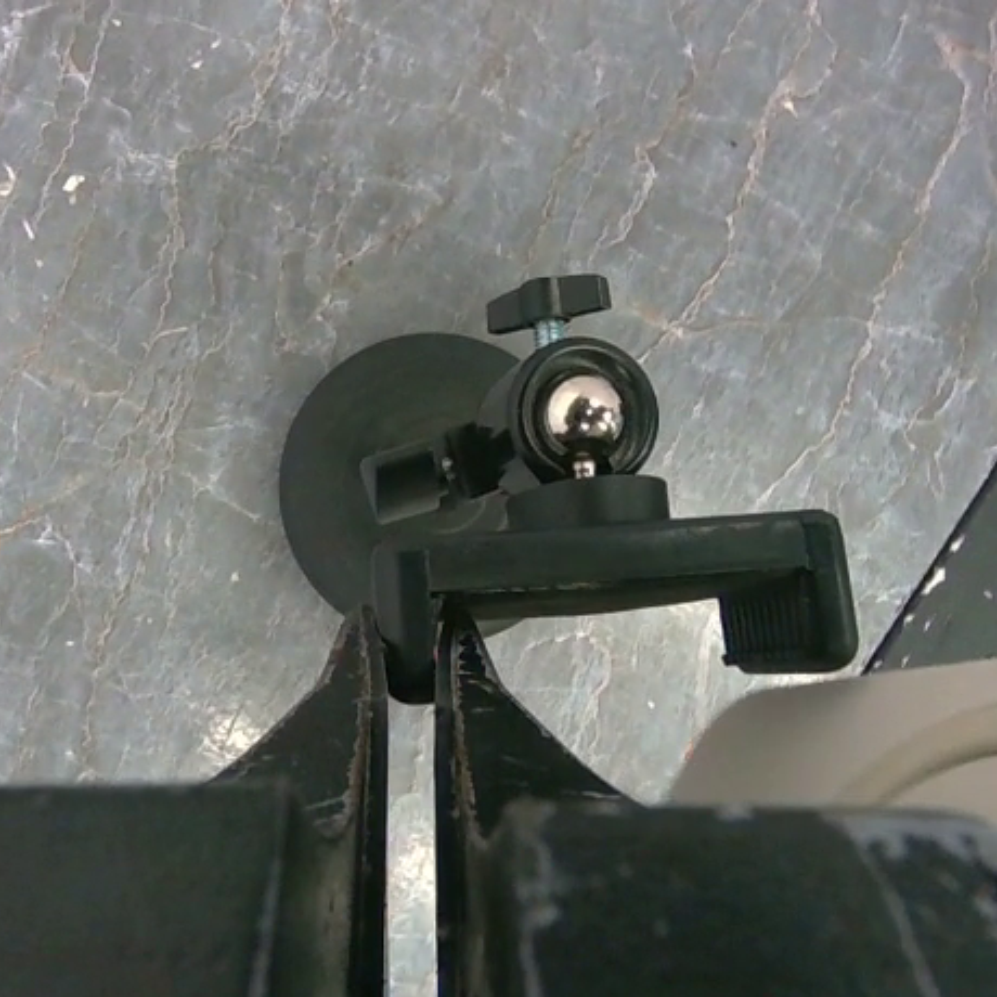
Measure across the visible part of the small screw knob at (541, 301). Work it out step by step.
True span ~ 2.3 cm
Edge pixels: (487, 313), (608, 288)
Span in the image = sqrt((608 - 487)**2 + (313 - 288)**2) = 124 px
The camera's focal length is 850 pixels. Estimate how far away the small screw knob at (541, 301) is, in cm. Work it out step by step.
Depth = focal length * true span / span in the image = 850 * 2.3 / 124 = 15.8 cm
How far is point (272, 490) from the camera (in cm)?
31.2
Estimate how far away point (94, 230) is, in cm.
30.9
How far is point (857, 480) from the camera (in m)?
0.331
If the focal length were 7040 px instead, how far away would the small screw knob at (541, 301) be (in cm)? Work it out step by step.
Depth = focal length * true span / span in the image = 7040 * 2.3 / 124 = 130.6 cm
